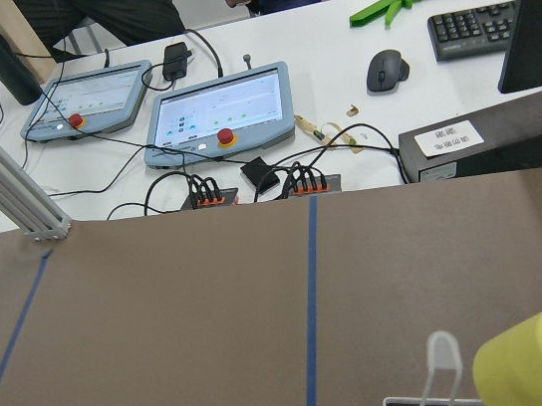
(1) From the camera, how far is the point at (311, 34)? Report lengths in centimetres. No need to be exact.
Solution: 104
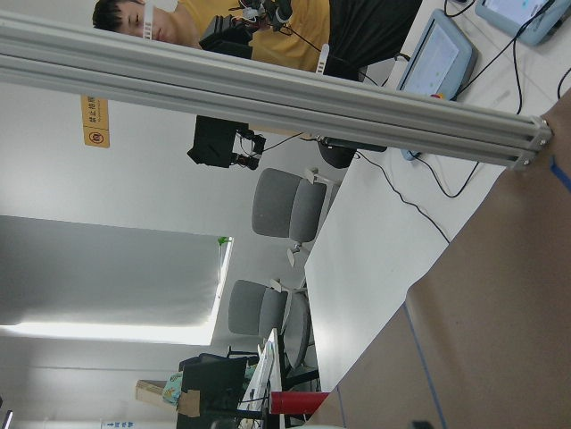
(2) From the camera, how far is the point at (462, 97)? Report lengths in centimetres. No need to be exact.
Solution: 88
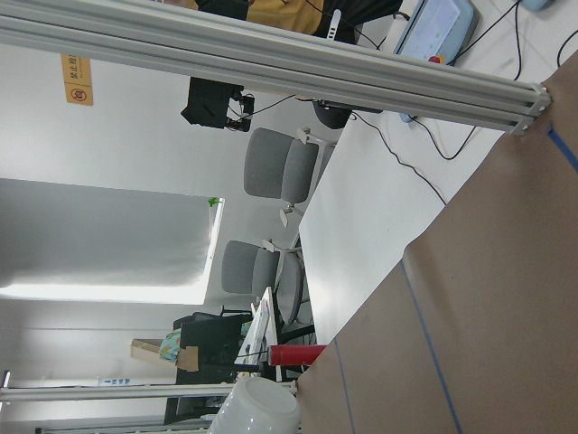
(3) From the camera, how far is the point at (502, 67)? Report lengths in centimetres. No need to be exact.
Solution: 78
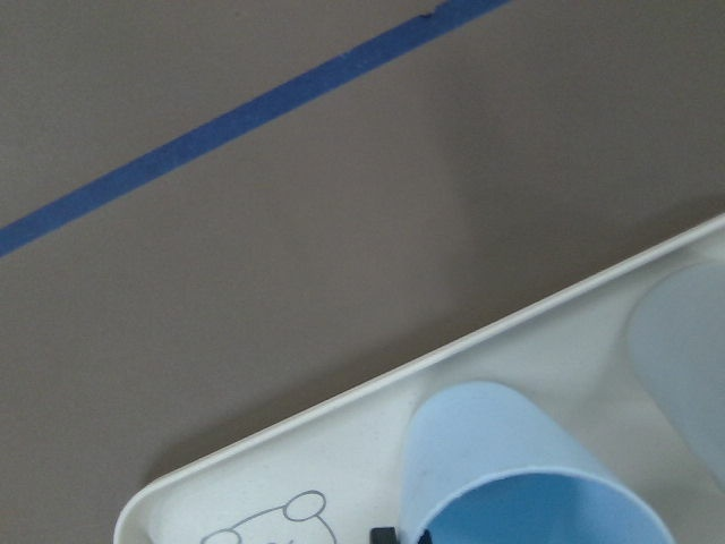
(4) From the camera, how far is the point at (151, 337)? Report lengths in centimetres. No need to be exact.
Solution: 21
